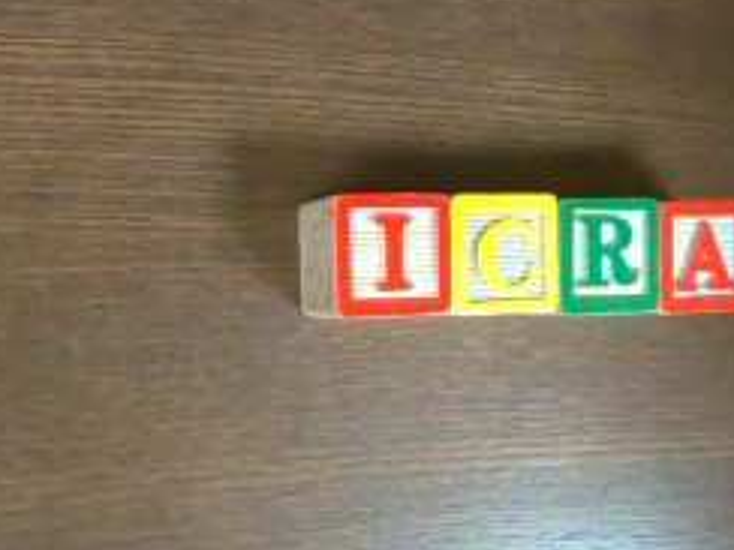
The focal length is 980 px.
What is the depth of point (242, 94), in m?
0.253
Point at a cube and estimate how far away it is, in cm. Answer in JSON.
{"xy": [711, 226], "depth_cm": 26.6}
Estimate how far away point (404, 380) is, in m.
0.273
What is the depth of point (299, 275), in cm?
26.1
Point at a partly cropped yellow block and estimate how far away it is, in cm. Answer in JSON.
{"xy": [503, 223], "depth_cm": 24.6}
